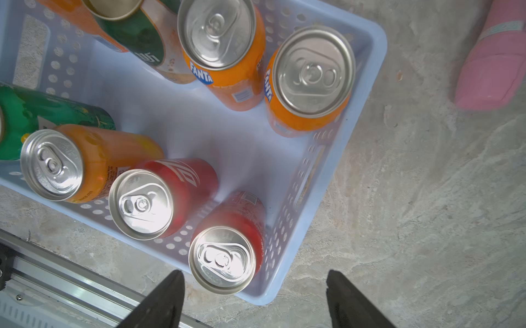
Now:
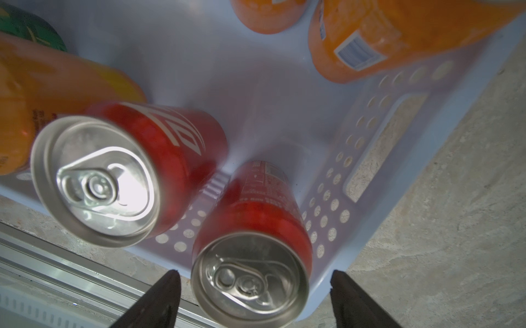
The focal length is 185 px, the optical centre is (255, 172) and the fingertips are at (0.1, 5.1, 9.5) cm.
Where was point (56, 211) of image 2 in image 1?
[116, 219]
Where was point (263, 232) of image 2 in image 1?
[229, 226]
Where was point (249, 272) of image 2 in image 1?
[222, 251]
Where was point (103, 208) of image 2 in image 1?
[142, 216]
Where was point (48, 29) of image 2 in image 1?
[106, 115]
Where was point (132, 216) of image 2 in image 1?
[157, 221]
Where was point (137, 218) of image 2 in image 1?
[159, 222]
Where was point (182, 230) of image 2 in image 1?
[184, 241]
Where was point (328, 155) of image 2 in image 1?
[289, 185]
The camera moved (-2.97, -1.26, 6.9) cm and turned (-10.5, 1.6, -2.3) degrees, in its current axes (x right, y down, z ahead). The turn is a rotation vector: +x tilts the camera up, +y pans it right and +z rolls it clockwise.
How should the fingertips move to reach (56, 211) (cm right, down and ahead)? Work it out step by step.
Same point in image 1: (116, 219)
Lens distortion: small
Without the rotation = (116, 219) rotated by (10.5, -1.6, 2.3) degrees = (110, 179)
Parallax in x = 110 − 56 = 54 px
Pixels from centre = 110 − 255 = -145 px
Depth = (focal length × move right − pixels from centre × move ahead) / parallax = (185 × (-2.97) − (-145) × 6.9) / 54 = (-549.45 − (-1000.5)) / 54 = 451.05 / 54 = 8.4 cm
Right of the camera ≈ -9.1 cm
Down from the camera ≈ 1.6 cm
Offset = (right, down, depth) − fingertips = (-9.1, 1.6, 8.4) − (0.1, 5.1, 9.5) = (-9.2, -3.5, -1.1) cm
Between the fingers? no
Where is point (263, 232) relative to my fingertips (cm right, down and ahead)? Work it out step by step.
Same point in image 1: (229, 226)
Lens distortion: small
Without the rotation = (229, 226) rotated by (10.5, -1.6, 2.3) degrees = (223, 190)
Parallax in y = 190 − 232 = -42 px
Pixels from centre = 190 − 172 = 18 px
Depth = (focal length × move down − pixels from centre × move ahead) / parallax = (185 × (-1.26) − 18 × 6.9) / (-42) = (-233.1 − 124.2) / (-42) = -357.3 / (-42) = 8.5 cm
Right of the camera ≈ 0.4 cm
Down from the camera ≈ 2.6 cm
Offset = (right, down, depth) − fingertips = (0.4, 2.6, 8.5) − (0.1, 5.1, 9.5) = (0.3, -2.5, -1.0) cm
Between the fingers? no
